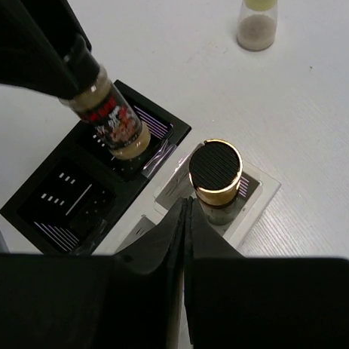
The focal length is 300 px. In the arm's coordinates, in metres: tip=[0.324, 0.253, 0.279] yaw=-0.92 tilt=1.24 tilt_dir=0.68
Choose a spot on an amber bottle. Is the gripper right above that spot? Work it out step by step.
Amber bottle: pixel (216, 180)
Where the gripper would land: (209, 253)
Offset right in the image ~ 0.014 m
Offset up in the image ~ 0.035 m
Image right, in the arm's axes = (cos(yaw), sin(yaw)) = (cos(-0.92), sin(-0.92)) = (0.606, -0.796)
Image up, in the arm's axes = (-sin(yaw), cos(yaw)) = (0.796, 0.606)
Move = offset right * image right + offset up * image up = 0.014 * (0.606, -0.796) + 0.035 * (0.796, 0.606) = (0.036, 0.010) m
New position = tip + move = (0.324, 0.253) + (0.036, 0.010) = (0.360, 0.263) m
Length of the move = sqrt(0.036**2 + 0.010**2) = 0.037 m
Lined up (within 0.02 m)? 0.037 >= 0.02, so no
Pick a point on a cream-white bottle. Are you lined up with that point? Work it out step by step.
Cream-white bottle: pixel (258, 16)
Where the gripper would land: (209, 253)
Offset right in the image ~ 0.076 m
Offset up in the image ~ 0.322 m
Image right, in the arm's axes = (cos(yaw), sin(yaw)) = (cos(-0.92), sin(-0.92)) = (0.606, -0.796)
Image up, in the arm's axes = (-sin(yaw), cos(yaw)) = (0.796, 0.606)
Move = offset right * image right + offset up * image up = 0.076 * (0.606, -0.796) + 0.322 * (0.796, 0.606) = (0.302, 0.135) m
New position = tip + move = (0.324, 0.253) + (0.302, 0.135) = (0.626, 0.388) m
Length of the move = sqrt(0.302**2 + 0.135**2) = 0.331 m
Lined up (within 0.02 m)? 0.331 >= 0.02, so no
